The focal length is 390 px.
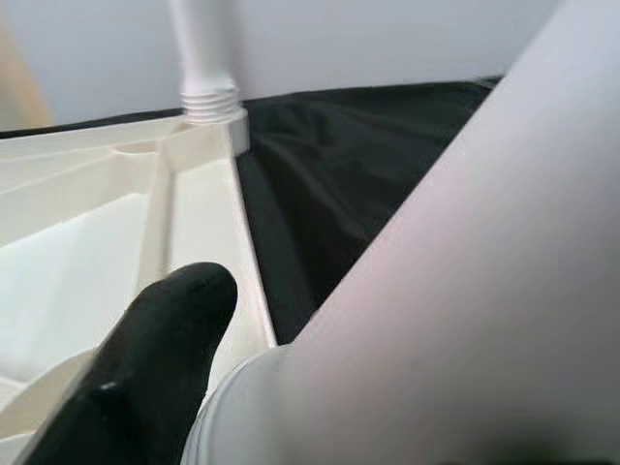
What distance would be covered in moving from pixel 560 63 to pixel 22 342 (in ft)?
0.72

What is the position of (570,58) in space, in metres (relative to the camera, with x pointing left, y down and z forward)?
(-0.042, -0.027, 0.062)

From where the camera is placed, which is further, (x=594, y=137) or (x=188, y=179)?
(x=188, y=179)

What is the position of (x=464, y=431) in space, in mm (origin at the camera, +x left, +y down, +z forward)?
(-27, 36, 69)

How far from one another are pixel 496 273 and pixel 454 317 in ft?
0.03

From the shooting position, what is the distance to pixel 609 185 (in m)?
0.05

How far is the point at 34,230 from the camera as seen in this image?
10.19 inches

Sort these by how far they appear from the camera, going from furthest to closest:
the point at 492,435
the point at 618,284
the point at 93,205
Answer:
the point at 93,205
the point at 492,435
the point at 618,284

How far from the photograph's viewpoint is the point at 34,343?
6.92 inches

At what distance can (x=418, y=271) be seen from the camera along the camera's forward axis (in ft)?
0.21

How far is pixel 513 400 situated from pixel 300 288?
0.434ft

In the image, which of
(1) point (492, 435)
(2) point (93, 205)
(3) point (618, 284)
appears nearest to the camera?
(3) point (618, 284)

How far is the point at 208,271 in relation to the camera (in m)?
0.10

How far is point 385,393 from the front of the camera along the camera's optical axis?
2.94 inches

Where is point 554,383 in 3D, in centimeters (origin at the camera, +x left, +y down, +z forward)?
(-4.4, 2.8, 7.0)

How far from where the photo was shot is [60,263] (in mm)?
228

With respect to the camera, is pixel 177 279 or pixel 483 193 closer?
pixel 483 193

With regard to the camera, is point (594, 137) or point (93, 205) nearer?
point (594, 137)

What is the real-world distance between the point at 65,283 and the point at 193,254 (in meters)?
0.07

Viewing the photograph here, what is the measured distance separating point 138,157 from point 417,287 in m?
0.27

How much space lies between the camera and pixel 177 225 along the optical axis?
0.793ft

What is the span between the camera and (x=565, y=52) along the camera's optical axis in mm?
65

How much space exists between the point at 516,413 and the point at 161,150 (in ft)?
0.92
